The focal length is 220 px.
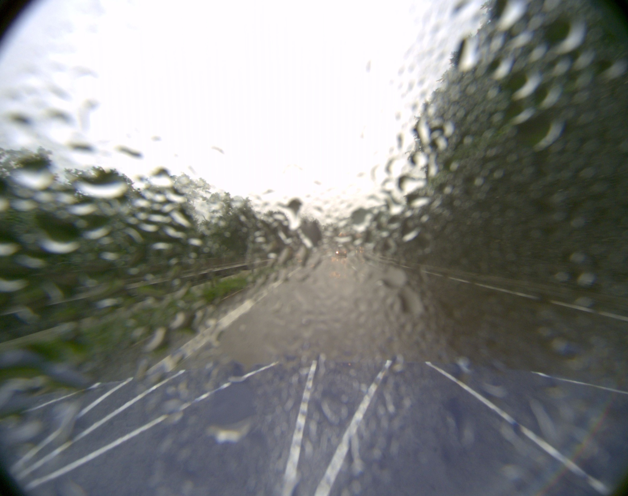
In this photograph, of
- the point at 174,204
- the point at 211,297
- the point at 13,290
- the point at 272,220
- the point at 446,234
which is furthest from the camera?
the point at 272,220

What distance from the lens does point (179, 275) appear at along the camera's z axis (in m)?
15.5

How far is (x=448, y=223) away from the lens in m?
14.7

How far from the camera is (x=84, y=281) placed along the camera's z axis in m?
10.2

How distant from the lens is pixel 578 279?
6.53 metres

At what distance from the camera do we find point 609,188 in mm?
6272

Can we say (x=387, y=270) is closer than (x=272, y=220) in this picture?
Yes

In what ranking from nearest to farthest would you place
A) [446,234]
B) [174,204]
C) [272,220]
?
[446,234] < [174,204] < [272,220]

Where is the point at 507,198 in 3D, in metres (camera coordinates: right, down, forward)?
(8.84, -2.40, 10.15)

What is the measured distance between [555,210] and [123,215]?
1272 inches

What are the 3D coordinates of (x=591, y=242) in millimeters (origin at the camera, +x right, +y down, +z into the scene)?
(8031, -238, 6410)

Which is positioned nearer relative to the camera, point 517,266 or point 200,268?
point 517,266

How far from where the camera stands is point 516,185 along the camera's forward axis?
9.70 m

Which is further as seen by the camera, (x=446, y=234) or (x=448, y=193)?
(x=448, y=193)

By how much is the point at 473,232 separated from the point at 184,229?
89.5ft

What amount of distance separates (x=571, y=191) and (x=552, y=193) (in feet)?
2.32

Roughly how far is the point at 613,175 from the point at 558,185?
166 centimetres

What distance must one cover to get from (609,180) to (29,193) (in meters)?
26.6

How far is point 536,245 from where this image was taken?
26.5ft

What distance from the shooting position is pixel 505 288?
814cm

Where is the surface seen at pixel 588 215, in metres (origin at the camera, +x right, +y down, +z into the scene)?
(8.22, -1.04, 6.64)

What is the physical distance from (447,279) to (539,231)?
151 inches

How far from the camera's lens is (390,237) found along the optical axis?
105 ft
